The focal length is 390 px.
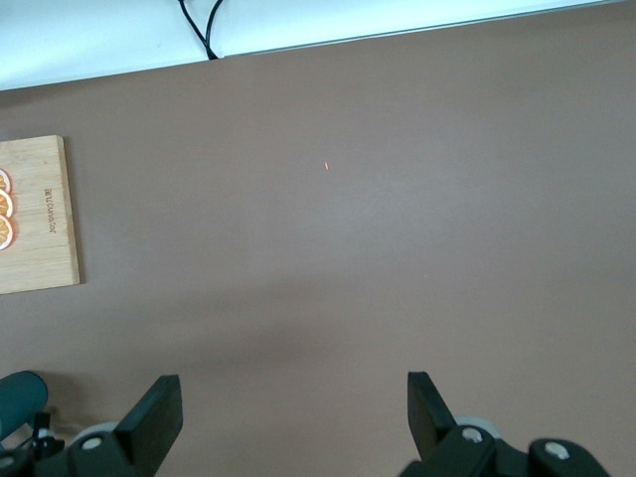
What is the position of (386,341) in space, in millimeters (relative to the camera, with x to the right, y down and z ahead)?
(102, 157, 596)

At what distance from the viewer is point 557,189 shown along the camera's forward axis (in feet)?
1.938

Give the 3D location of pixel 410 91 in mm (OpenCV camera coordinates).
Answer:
(141, -231, 597)

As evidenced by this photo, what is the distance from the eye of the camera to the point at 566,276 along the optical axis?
0.590 meters

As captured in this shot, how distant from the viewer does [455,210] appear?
1.950ft

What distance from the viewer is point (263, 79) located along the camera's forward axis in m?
0.602

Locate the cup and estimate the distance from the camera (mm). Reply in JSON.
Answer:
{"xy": [18, 396], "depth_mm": 559}

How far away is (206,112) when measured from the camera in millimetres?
604

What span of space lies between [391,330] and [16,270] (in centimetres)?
59.0

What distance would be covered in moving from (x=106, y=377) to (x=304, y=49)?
60.6 centimetres

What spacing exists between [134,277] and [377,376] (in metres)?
0.411

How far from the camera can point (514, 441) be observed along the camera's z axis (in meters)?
0.590

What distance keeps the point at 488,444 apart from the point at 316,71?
23.44 inches

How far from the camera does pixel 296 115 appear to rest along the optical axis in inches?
23.64

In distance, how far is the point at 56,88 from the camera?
60.9cm
